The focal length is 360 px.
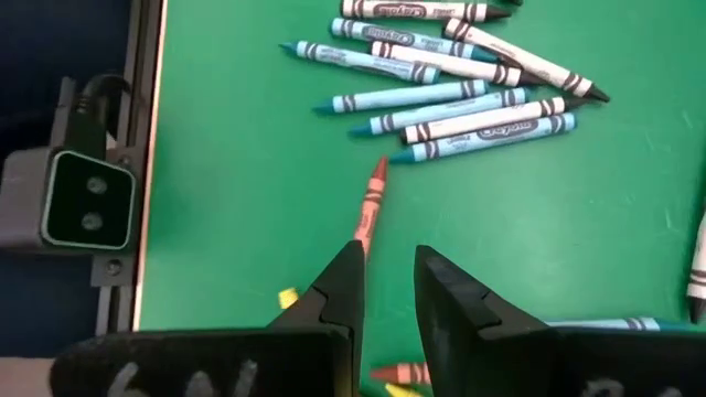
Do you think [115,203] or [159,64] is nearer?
[115,203]

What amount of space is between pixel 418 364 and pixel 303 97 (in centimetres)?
15.4

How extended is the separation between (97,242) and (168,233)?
40 millimetres

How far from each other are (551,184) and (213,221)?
18.5 cm

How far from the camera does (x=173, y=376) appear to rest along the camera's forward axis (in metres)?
0.04

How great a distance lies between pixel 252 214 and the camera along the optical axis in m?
0.20

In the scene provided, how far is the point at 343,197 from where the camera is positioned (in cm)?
19.4

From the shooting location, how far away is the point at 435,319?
0.281 feet

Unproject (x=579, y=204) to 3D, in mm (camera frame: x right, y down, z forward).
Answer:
(114, 2, 181)

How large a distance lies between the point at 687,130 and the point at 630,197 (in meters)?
0.05

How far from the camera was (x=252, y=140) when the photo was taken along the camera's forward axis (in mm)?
209

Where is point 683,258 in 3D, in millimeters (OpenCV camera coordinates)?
(154, 28, 167)

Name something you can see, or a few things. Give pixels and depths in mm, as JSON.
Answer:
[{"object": "red-brown crayon", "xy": [366, 210], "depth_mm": 181}]

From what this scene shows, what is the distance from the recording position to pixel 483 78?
7.14 inches

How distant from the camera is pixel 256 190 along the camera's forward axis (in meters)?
0.20

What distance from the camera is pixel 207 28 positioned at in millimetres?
227
